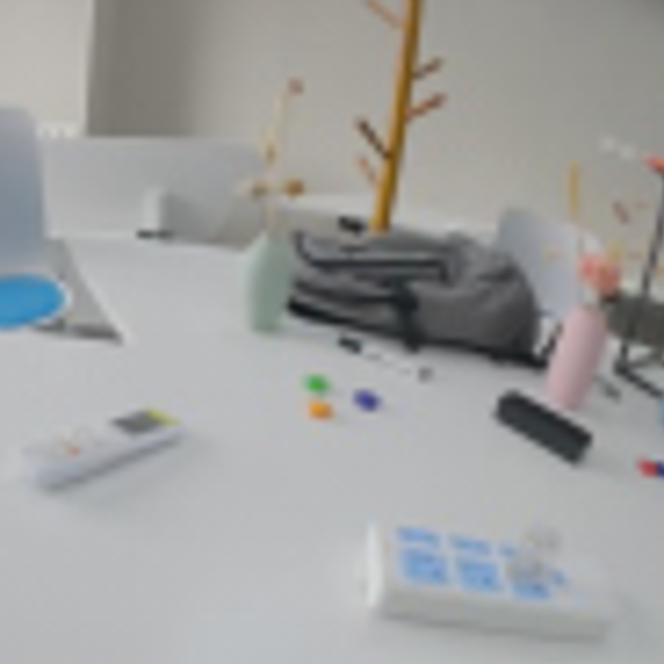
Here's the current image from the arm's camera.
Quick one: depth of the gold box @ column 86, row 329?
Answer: This photo doesn't show any gold box.
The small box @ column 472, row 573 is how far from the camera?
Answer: The small box @ column 472, row 573 sits 1.5 ft from the camera.
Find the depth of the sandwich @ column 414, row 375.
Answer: I don't see any sandwich in this image.
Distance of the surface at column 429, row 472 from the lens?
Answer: The surface at column 429, row 472 appears at a camera distance of 2.2 ft.
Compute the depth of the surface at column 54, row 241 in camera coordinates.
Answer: The distance from the camera to the surface at column 54, row 241 comes out to 4.6 ft.
